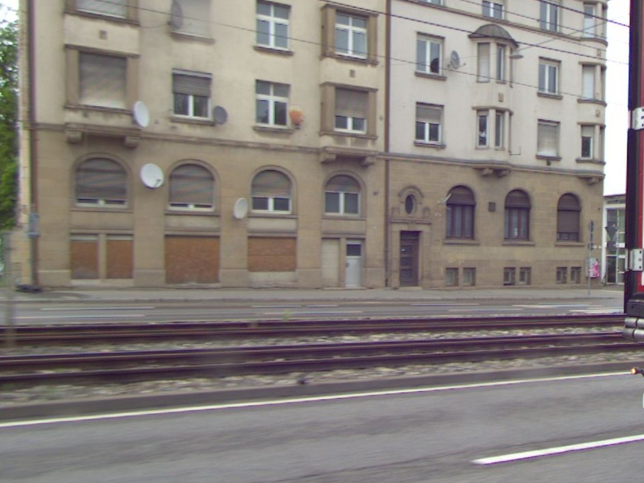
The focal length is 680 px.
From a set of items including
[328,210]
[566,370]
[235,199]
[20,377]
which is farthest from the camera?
[328,210]

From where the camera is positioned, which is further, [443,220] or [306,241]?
[443,220]

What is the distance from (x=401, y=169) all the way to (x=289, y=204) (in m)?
5.74

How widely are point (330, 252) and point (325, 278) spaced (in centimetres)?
115

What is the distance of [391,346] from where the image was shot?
11.0 metres

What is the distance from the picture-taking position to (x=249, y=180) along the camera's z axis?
95.6 ft

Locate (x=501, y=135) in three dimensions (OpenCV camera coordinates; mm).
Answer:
(9027, -5138, 33270)

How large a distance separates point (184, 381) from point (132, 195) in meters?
20.4

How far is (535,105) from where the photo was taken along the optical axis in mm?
4655

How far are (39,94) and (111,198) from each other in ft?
13.7

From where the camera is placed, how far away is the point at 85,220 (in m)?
26.5

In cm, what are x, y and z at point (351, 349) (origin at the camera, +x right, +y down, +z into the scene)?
(50, 168, 1087)

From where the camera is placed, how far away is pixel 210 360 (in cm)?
893

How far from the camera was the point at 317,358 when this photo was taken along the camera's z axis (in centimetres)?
947

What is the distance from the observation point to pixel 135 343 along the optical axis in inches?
431

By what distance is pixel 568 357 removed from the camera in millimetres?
9722

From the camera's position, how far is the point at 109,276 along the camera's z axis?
26.6 metres

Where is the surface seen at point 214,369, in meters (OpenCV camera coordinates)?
(-1.34, 1.58, 8.84)

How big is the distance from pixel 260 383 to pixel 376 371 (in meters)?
1.54

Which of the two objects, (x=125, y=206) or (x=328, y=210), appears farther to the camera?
(x=328, y=210)

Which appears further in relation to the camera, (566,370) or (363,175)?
(363,175)

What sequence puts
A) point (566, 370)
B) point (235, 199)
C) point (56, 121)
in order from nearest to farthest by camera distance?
point (566, 370)
point (56, 121)
point (235, 199)

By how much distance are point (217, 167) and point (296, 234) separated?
424cm
